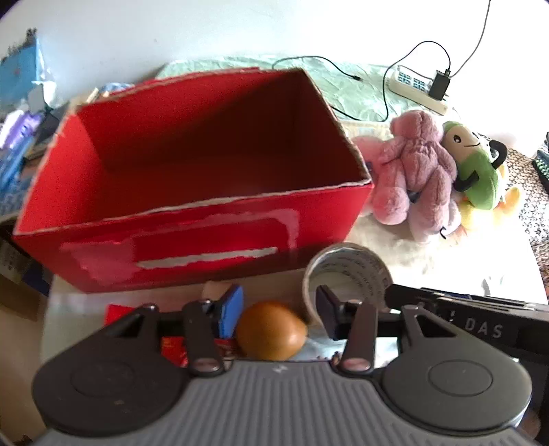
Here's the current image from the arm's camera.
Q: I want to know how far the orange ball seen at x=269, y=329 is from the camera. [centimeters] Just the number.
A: 19.5
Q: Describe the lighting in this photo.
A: The scene is brightly lit, with the wall at the back looking very pale.
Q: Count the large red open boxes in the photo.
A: There is one large red open box.
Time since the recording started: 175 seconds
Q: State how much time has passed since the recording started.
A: 175 seconds
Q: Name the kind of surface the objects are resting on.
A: A cluttered tabletop
